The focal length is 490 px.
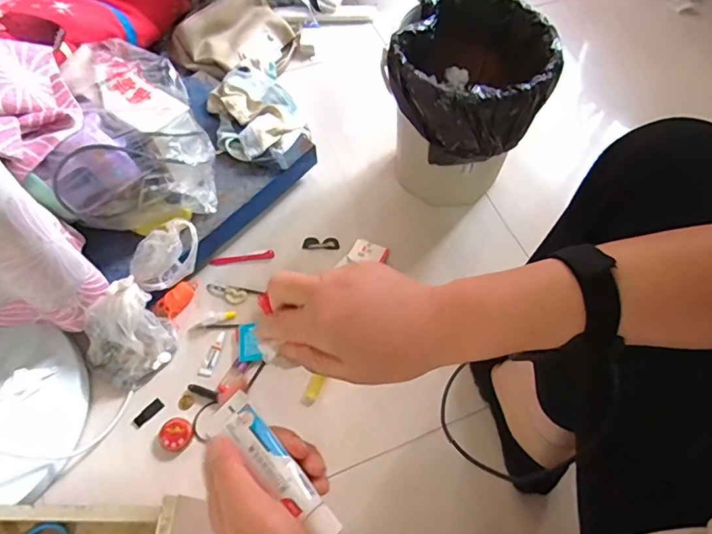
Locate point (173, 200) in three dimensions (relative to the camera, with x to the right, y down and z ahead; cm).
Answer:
(-27.9, -10.2, 75.4)

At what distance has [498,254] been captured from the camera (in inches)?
32.98

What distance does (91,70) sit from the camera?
0.751m

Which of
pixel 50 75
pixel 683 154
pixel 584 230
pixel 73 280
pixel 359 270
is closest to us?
pixel 359 270

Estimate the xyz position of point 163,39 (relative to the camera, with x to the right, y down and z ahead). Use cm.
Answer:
(-39.8, -47.1, 102.5)

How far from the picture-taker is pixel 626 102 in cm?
125.4

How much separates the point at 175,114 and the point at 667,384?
68.3 cm

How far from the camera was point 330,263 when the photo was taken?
825 mm

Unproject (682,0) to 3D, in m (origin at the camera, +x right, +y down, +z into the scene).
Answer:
(0.736, -0.600, 1.087)

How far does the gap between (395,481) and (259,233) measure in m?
0.463

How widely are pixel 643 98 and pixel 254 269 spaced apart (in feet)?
3.342

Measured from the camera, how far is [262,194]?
850 millimetres

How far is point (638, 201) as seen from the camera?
380 millimetres

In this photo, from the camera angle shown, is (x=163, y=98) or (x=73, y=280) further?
(x=163, y=98)

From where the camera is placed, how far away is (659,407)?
1.409 feet

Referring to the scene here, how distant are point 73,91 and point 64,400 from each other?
1.461 ft

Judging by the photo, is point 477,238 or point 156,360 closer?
point 156,360

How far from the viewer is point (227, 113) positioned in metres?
0.860

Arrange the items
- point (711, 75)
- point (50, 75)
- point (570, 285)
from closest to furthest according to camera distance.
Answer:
point (570, 285), point (50, 75), point (711, 75)

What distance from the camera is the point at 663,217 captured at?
1.215 ft

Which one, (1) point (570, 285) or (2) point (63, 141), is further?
(2) point (63, 141)

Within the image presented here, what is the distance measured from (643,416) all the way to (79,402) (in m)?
0.703

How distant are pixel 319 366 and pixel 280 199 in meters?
0.617
